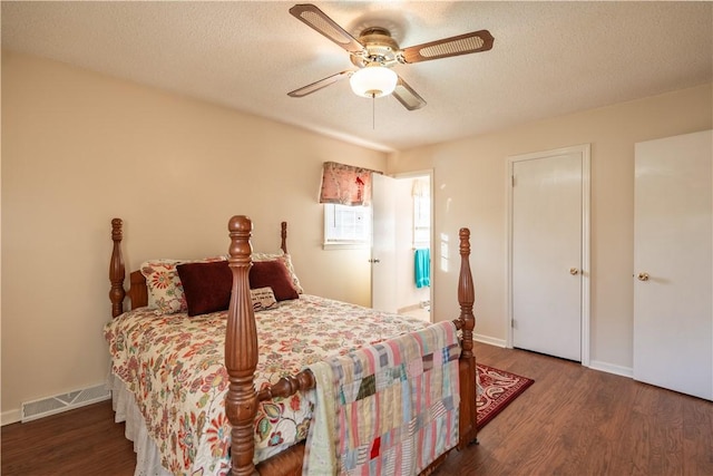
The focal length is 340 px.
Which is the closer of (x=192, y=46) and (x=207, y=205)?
(x=192, y=46)

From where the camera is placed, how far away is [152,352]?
5.82 feet

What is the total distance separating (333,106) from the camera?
3105mm

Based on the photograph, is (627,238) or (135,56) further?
(627,238)

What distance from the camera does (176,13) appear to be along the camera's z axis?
182 cm

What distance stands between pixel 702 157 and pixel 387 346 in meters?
2.85

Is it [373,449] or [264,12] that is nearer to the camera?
[373,449]

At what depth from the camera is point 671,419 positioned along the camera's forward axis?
2.26m

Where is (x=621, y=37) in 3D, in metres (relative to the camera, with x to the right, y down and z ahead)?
(1.56, -1.18, 2.01)

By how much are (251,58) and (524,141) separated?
2.81 meters

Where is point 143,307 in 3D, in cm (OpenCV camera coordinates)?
(-159, 51, 254)

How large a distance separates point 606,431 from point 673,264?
145 centimetres

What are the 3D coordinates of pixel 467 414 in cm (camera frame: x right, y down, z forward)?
(64, 101, 196)

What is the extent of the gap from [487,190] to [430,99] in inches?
56.1

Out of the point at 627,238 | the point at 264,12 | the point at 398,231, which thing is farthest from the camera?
the point at 398,231

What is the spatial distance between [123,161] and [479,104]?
9.68 feet

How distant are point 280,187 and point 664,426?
140 inches

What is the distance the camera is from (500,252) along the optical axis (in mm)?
3773

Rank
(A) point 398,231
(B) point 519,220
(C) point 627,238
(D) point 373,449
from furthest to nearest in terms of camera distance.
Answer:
(A) point 398,231 > (B) point 519,220 > (C) point 627,238 > (D) point 373,449

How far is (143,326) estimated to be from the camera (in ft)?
6.90

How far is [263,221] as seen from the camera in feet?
11.3

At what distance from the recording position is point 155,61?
2.31 metres

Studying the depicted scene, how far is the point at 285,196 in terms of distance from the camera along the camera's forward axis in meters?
3.63
